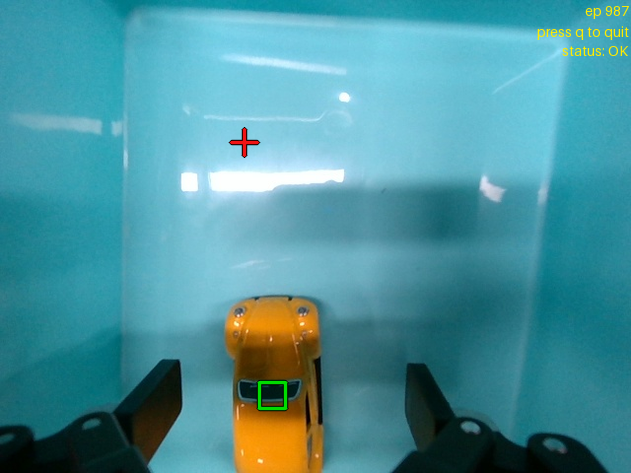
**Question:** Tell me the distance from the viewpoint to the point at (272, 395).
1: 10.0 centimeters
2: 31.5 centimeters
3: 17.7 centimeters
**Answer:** 3

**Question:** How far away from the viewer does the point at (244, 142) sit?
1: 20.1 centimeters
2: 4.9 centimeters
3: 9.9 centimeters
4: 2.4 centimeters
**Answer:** 1

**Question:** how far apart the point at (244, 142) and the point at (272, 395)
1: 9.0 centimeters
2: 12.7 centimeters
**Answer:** 2

